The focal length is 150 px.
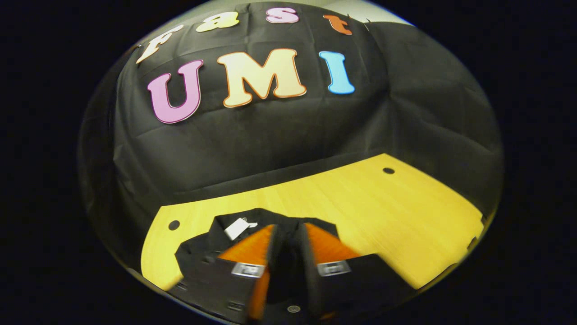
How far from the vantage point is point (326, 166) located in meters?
0.707

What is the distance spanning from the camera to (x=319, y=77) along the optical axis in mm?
510

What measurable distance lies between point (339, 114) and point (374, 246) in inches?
24.11

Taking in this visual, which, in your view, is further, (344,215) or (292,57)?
(292,57)

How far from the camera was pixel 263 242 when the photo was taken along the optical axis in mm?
106

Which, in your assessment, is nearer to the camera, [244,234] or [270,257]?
[270,257]

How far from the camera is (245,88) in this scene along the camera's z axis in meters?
0.464

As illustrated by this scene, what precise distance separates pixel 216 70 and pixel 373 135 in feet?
2.797

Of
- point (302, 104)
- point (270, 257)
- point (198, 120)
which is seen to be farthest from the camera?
point (302, 104)

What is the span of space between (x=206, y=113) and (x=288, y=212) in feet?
1.636

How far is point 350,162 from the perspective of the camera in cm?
73.8

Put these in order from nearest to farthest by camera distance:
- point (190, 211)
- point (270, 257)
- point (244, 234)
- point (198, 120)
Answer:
point (270, 257) < point (244, 234) < point (190, 211) < point (198, 120)

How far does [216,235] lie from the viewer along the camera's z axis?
258 mm

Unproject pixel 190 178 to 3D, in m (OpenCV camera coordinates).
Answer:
(-0.451, 0.073, 0.539)

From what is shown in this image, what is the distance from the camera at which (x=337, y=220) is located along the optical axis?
11.78 inches

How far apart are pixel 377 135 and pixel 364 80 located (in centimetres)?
36.9

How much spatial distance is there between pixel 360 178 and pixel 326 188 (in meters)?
0.134

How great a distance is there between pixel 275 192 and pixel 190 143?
1.380ft

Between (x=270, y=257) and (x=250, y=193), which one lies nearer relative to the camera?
(x=270, y=257)

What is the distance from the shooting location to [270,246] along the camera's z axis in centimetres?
9.9

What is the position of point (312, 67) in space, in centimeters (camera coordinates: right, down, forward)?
(10.4, -47.5, 48.0)

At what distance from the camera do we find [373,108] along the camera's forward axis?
64.0 cm

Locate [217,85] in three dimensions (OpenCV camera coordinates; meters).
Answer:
(-0.274, -0.345, 0.421)
